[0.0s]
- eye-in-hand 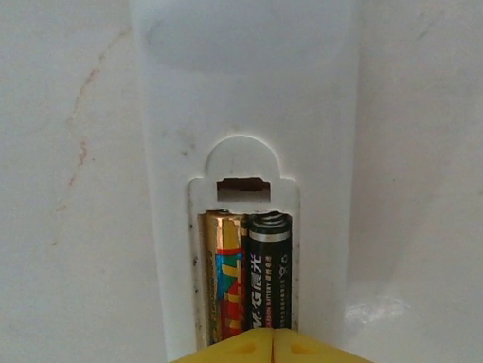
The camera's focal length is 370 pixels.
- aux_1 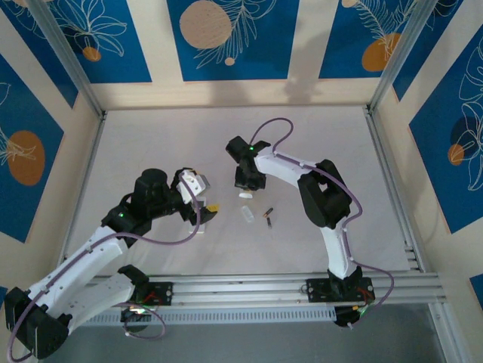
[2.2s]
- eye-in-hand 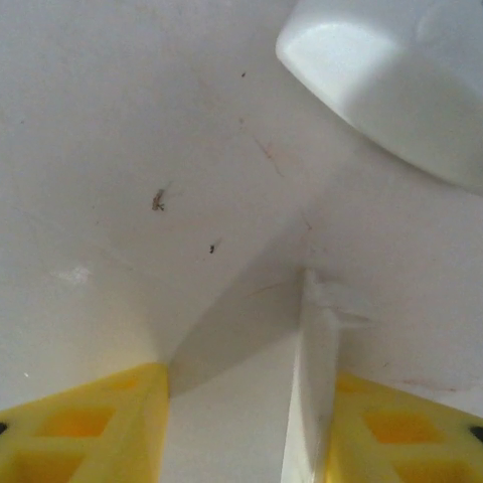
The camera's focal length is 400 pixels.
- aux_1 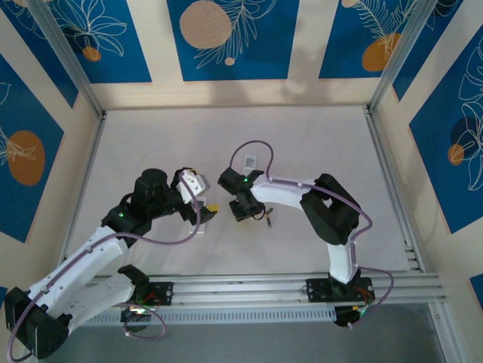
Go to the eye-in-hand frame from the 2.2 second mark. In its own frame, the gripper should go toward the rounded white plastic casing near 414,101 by 25 millimeters right and 65 millimeters up.
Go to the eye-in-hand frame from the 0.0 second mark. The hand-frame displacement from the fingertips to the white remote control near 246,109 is 6 millimeters left, 57 millimeters up and 9 millimeters forward.
